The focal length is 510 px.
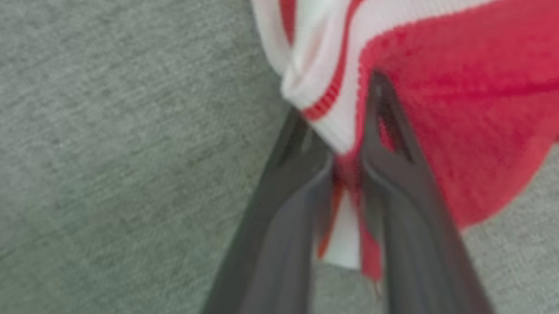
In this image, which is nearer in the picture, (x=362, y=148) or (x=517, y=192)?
(x=362, y=148)

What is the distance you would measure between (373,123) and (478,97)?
0.027 metres

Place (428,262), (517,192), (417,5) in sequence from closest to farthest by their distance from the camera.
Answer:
(428,262) < (417,5) < (517,192)

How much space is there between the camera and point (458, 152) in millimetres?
102

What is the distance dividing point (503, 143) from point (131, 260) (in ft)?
0.255

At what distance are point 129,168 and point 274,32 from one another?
38mm

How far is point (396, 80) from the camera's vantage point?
95 millimetres

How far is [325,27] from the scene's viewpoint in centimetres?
8.4

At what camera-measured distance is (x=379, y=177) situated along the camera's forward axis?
77 millimetres

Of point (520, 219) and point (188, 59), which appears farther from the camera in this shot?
point (520, 219)

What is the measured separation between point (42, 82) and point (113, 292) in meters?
0.045

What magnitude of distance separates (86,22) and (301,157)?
0.044m

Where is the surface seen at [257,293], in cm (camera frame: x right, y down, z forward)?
(-0.2, 1.6, 6.6)

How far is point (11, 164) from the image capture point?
0.098 meters

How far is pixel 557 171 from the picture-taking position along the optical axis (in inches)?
4.29

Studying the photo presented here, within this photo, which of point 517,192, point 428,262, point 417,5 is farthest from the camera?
point 517,192

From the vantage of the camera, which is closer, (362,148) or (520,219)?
(362,148)

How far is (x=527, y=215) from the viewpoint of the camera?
11.4 centimetres

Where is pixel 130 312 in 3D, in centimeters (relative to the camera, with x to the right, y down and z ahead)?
(-3.0, 3.1, 11.4)

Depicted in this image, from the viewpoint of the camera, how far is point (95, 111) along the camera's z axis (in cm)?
9.5

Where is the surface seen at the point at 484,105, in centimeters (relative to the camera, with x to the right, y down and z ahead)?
(4.1, -1.0, 9.8)

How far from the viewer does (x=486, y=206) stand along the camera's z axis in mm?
108

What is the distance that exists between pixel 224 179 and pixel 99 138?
2.4 centimetres
